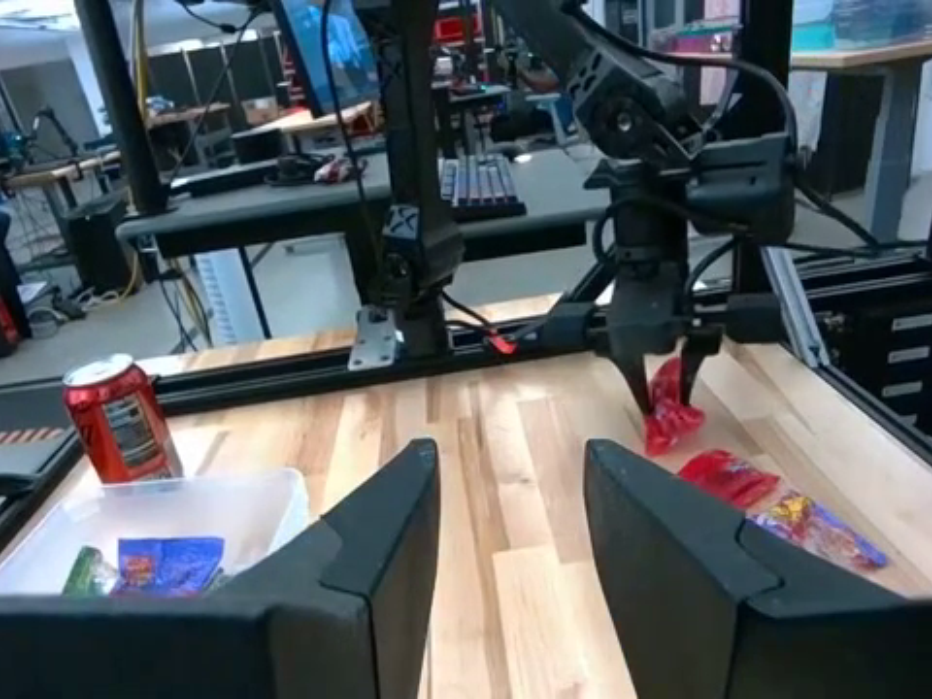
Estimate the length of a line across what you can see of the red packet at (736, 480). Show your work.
True size ≈ 5.6 cm
Edges: (692, 459), (765, 495)
Size in the image = sqrt((765 - 692)^2 + (495 - 459)^2) = 81 px
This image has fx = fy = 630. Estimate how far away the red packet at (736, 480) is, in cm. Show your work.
Distance from the camera = focal length * true size / size in the image = 630 * 5.6 / 81 = 43.6 cm
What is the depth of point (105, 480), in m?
0.525
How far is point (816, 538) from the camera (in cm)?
39.6
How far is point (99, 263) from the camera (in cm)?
403.3
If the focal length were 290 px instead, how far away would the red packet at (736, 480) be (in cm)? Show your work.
Distance from the camera = focal length * true size / size in the image = 290 * 5.6 / 81 = 20.0 cm
